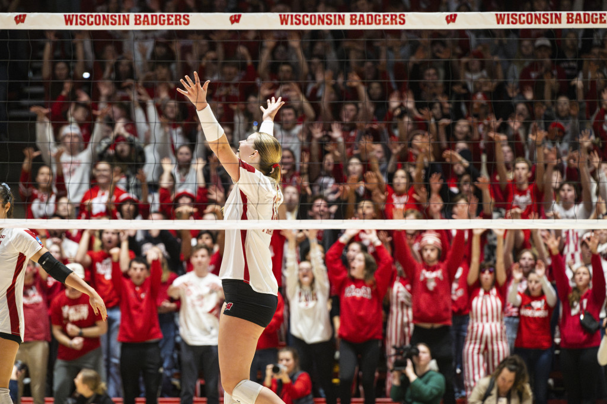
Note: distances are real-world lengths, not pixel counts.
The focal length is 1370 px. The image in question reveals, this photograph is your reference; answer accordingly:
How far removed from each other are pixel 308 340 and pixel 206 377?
1.27m

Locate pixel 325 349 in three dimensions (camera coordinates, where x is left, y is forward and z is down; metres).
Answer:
(-0.26, 16.22, 1.74)

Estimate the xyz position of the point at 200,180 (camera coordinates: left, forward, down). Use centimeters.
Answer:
(142, 1891, -30)

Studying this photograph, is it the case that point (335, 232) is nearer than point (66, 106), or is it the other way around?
point (335, 232)

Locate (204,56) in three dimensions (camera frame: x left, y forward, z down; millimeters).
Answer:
(1626, 22469, -2383)

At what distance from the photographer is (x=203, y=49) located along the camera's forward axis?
22969mm

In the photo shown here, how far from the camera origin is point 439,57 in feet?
72.0

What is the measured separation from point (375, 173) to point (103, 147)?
13.9ft

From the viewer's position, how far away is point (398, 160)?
19.6 meters

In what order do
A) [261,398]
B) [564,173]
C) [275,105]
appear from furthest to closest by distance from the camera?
[564,173]
[275,105]
[261,398]

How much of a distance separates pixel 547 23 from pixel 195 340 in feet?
19.7

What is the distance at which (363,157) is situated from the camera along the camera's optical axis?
63.6 ft

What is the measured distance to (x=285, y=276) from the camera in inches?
669

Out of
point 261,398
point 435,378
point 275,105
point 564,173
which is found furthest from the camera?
point 564,173

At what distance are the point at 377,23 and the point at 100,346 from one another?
586cm

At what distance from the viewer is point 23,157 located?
2130 cm

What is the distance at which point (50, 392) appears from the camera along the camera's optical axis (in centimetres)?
1678

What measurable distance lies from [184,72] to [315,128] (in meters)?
3.75

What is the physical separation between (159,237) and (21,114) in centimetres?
636

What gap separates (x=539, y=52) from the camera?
21.8 m

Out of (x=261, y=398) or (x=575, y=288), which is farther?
(x=575, y=288)

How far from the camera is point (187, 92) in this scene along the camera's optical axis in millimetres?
10328
